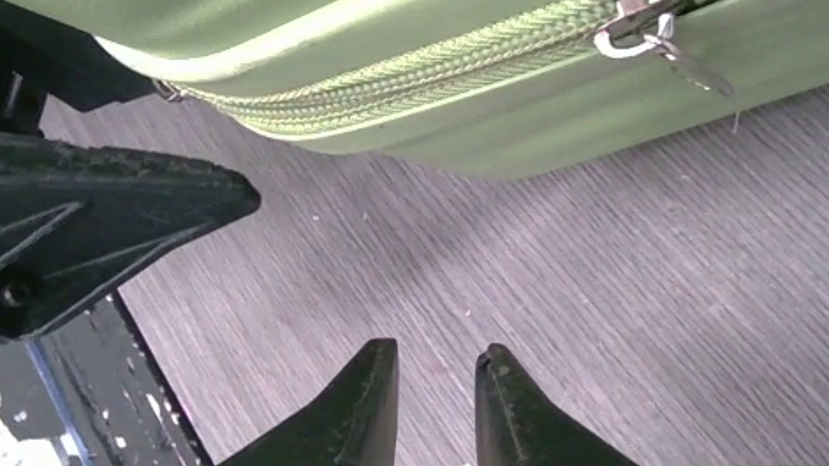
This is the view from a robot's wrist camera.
fingers to the zip @ x=613, y=21 forward along the gripper's pointing direction (millimeters)	10
the zip @ x=613, y=21 offset from gripper (L/R) (millimeters; positive means left)	-26
jaw tip to the luggage @ x=474, y=4 distance (millimeters)	71
